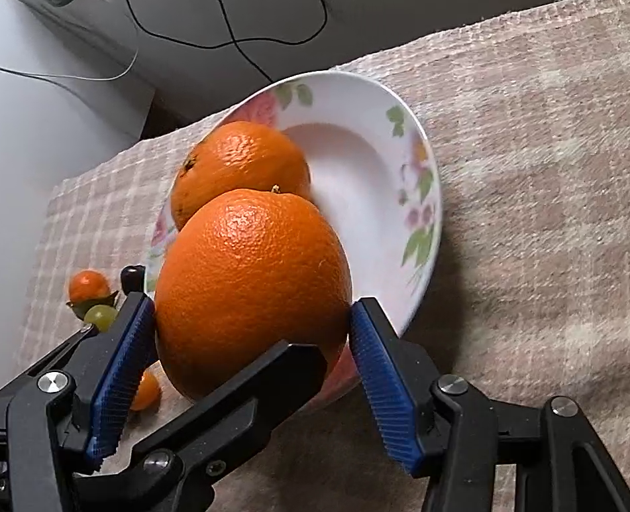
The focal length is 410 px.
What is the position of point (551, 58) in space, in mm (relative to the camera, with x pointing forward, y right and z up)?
(164, 124, 92)

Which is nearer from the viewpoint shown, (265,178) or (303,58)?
(265,178)

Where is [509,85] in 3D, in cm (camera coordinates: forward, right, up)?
(17.5, 10.1, 8.0)

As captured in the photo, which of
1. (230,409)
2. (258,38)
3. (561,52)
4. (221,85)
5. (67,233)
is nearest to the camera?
(230,409)

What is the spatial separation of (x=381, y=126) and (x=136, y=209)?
24.7 cm

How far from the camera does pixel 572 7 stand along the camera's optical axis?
0.521 ft

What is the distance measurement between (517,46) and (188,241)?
18.9 cm

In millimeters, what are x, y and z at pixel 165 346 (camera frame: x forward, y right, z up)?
(113, -43, -28)

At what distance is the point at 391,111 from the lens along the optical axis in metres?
0.17

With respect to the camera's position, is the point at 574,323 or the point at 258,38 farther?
the point at 258,38

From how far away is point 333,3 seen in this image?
489mm

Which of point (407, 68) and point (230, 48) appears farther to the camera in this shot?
point (230, 48)

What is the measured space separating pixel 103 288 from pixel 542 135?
0.33 meters

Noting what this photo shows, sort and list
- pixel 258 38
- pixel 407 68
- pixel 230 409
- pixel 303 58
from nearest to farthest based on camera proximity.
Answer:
pixel 230 409 < pixel 407 68 < pixel 258 38 < pixel 303 58

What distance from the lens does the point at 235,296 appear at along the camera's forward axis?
0.348 feet

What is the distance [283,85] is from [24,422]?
0.21 metres

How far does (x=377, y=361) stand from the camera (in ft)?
0.33

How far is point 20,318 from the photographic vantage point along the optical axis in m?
0.47

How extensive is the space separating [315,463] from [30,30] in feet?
2.35

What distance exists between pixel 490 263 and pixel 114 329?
0.14 m

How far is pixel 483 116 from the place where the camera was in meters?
0.18

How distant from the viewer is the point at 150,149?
35.9 cm

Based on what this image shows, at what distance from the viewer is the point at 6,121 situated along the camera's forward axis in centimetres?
45.7
